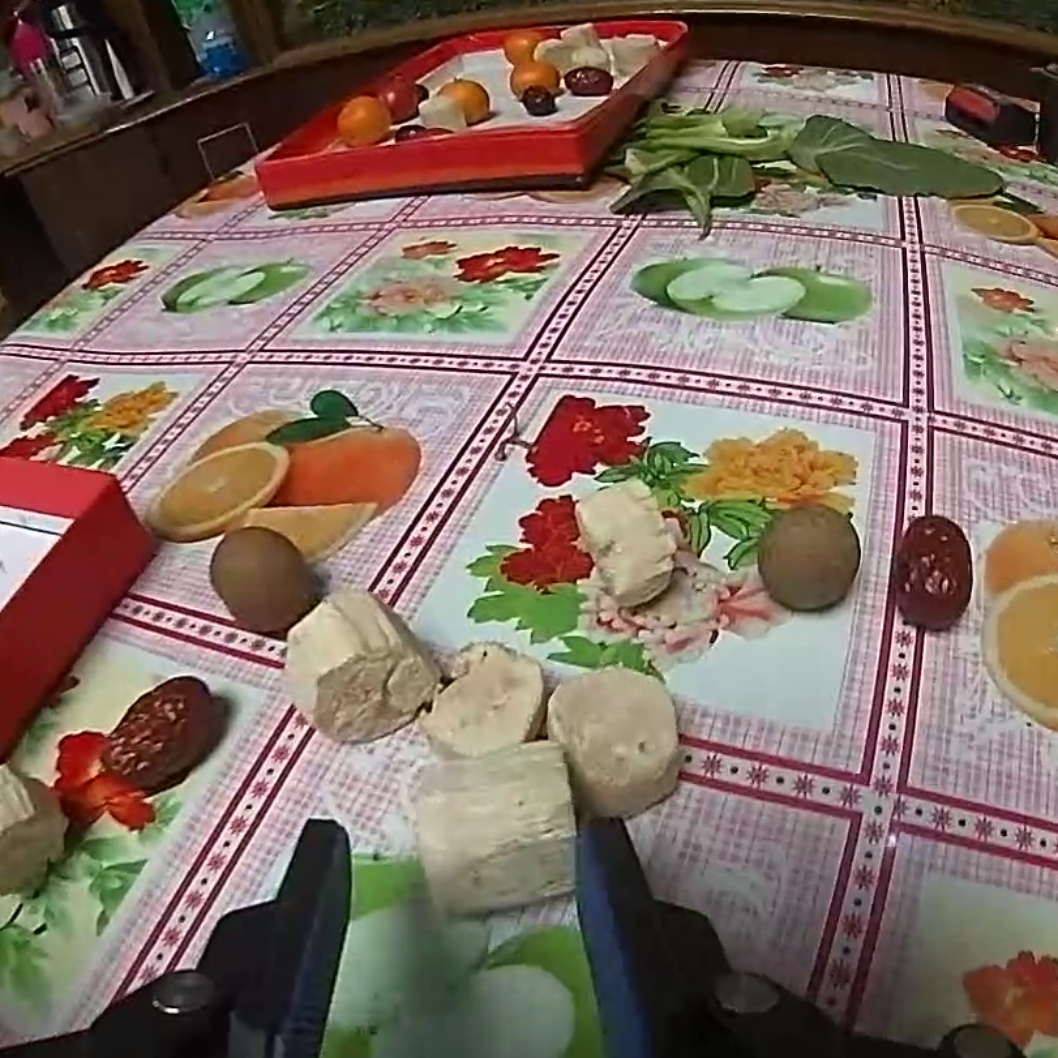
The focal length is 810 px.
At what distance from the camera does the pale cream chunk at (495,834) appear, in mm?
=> around 124 millimeters
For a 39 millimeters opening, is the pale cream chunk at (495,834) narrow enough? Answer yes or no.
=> yes
